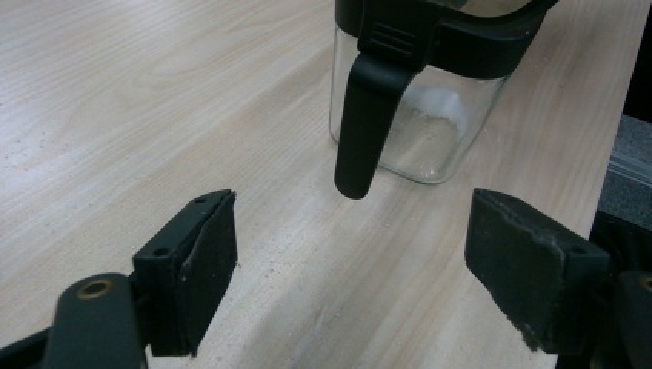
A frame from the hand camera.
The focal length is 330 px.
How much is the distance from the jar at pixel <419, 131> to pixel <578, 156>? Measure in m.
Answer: 0.113 meters
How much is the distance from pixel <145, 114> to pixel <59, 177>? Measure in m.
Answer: 0.055 meters
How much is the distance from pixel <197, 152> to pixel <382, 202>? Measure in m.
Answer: 0.102 meters
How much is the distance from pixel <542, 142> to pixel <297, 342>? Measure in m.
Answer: 0.176 meters
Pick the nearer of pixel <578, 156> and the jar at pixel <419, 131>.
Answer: The jar at pixel <419, 131>
